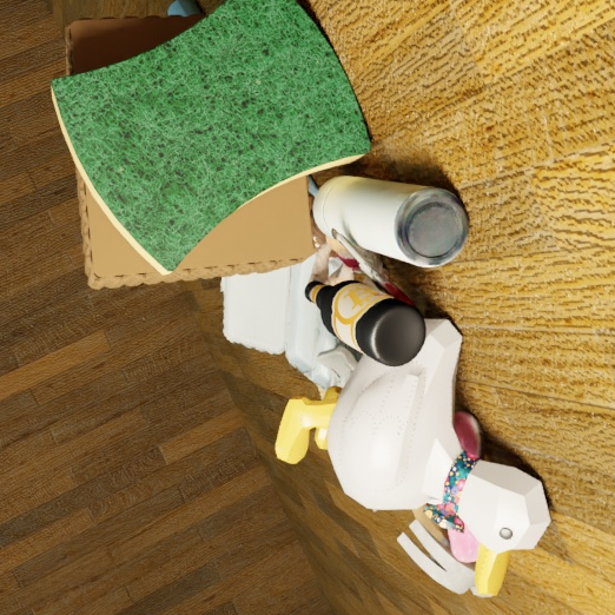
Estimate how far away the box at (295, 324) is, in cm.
136.9
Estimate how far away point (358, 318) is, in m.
1.01
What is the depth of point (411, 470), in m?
0.97
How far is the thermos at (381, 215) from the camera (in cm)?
96.9
